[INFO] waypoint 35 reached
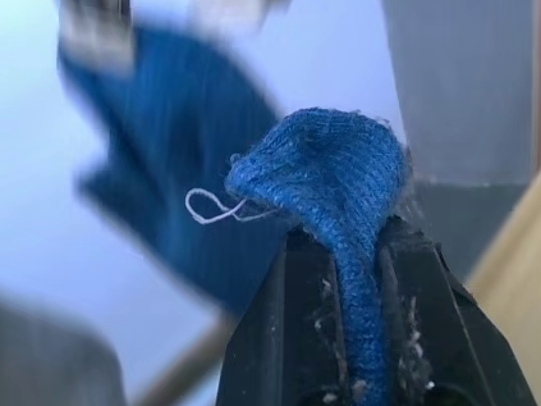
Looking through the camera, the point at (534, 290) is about 247 mm away.
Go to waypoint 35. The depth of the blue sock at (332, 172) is 90 mm.
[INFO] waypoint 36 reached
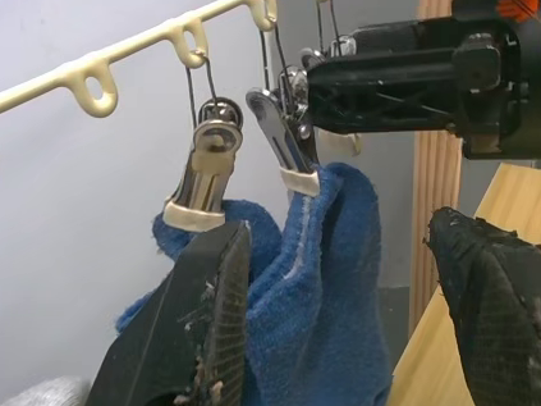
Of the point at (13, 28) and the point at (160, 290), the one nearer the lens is the point at (160, 290).
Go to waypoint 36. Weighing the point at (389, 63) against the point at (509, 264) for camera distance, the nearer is the point at (509, 264).
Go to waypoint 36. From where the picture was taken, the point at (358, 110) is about 158 mm away.
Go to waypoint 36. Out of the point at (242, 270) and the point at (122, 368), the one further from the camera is the point at (242, 270).
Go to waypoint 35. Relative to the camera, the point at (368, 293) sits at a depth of 70 mm.
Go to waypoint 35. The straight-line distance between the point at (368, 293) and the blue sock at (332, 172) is 27 mm.
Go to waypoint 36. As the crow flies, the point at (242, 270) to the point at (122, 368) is 30 mm.
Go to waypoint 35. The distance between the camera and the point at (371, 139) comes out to 97 mm.
